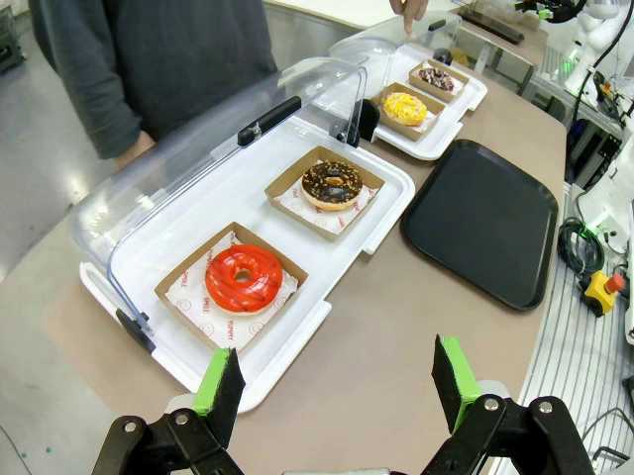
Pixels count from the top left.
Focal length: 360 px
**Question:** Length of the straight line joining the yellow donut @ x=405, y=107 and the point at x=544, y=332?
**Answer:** That's roughly 54.6cm.

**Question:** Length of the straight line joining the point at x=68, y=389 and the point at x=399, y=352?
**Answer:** That's roughly 116.8cm.

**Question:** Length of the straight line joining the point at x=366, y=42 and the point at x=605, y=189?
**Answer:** That's roughly 75.8cm.

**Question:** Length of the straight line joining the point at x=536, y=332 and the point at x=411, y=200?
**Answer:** That's roughly 29.8cm.

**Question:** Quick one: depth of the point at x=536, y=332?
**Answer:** 46.9cm from the camera.

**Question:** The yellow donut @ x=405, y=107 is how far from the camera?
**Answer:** About 68.7cm from the camera.

